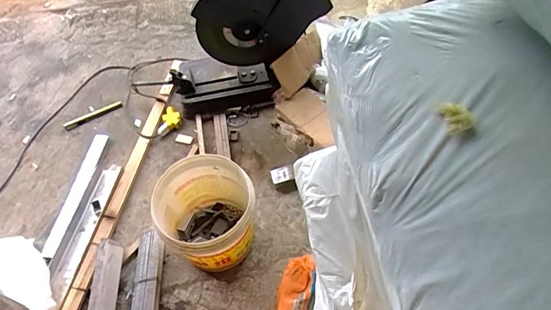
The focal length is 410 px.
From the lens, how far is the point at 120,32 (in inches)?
84.27

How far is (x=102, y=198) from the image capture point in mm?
1479

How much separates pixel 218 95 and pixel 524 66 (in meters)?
1.266

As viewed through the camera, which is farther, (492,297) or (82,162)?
(82,162)

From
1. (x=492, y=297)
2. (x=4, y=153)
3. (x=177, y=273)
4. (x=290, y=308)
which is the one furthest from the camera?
(x=4, y=153)

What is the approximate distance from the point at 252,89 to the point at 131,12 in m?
1.065

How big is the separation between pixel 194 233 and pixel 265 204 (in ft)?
0.865

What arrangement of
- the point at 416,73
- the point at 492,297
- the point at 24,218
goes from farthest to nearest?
the point at 24,218, the point at 416,73, the point at 492,297

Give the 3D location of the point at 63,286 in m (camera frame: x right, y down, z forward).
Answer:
(-0.684, 0.425, 1.314)

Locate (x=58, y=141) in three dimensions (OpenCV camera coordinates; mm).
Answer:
(-904, -55, 1703)

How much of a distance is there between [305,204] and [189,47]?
131.8 centimetres

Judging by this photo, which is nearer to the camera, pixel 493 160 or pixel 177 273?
pixel 493 160

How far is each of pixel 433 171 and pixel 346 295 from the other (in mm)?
421

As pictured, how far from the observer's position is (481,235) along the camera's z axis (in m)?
0.525

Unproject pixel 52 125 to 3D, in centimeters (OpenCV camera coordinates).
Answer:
(-95.2, -12.8, 174.3)

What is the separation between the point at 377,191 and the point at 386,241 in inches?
2.74

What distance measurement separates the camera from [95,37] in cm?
213.7

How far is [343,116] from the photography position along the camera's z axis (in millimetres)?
647

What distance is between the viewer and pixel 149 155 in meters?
1.590

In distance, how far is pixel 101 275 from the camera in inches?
49.78

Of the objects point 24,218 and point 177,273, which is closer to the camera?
point 177,273

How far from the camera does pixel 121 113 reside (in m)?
1.738

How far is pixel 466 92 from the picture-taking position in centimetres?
57.9
